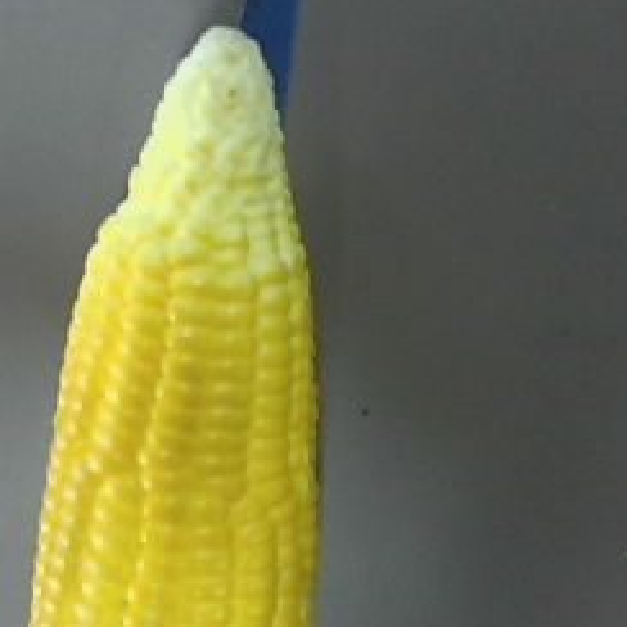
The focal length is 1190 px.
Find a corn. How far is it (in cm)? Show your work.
Location: (176, 556)
Opposite edges: (51, 452), (314, 480)
Apparent span = sqrt((314 - 51)^2 + (480 - 452)^2) = 264 px
True span: about 4.2 cm
Depth = focal length * true span / apparent span = 1190 * 4.2 / 264 = 18.9 cm
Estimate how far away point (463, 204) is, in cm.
21.9
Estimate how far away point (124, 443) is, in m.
0.179
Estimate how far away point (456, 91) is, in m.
0.215
